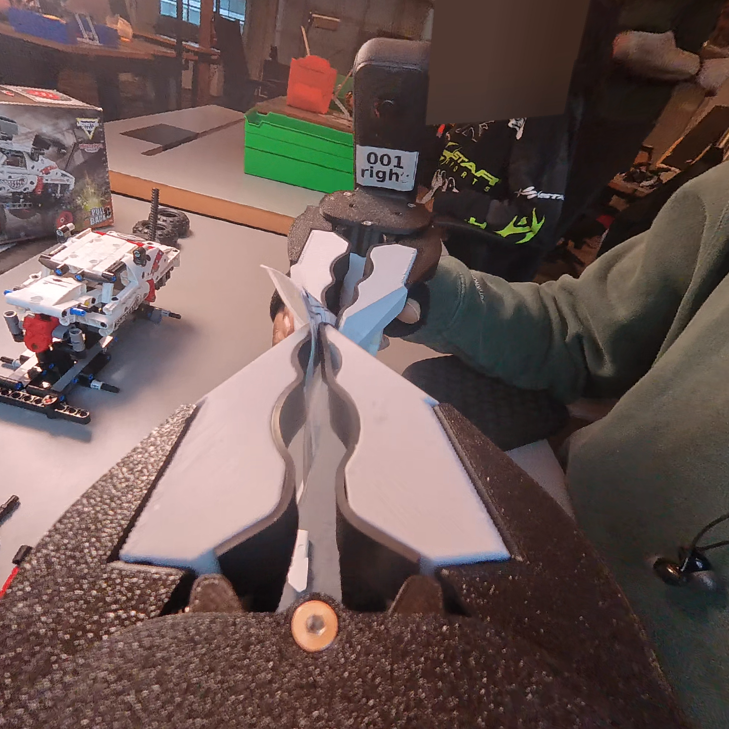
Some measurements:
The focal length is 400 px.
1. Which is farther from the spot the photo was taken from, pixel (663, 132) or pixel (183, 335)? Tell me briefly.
Pixel (663, 132), by depth.
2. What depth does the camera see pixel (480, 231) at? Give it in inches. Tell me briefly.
Estimated at 39.5 inches.
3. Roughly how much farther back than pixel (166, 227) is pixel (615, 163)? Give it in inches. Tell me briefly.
by 25.7 inches
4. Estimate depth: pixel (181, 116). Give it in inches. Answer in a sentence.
It's about 46.5 inches away.
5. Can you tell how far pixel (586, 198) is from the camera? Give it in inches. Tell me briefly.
Approximately 46.4 inches.
